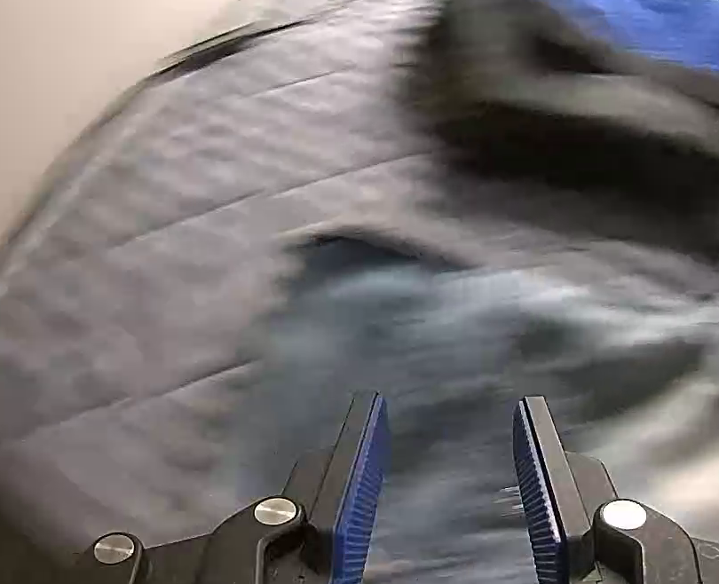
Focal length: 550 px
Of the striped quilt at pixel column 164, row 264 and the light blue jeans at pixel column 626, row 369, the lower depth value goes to the light blue jeans.
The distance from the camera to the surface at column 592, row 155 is 33.8 cm.
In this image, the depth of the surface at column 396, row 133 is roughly 37.2 cm.
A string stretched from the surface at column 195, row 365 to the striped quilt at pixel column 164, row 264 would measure 7.1 cm.
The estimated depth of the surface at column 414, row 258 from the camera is 31.7 cm.
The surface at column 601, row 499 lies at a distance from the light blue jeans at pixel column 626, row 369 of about 22.5 cm.
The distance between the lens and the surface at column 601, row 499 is 7.9 cm.
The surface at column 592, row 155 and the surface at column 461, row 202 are 10.0 cm apart.
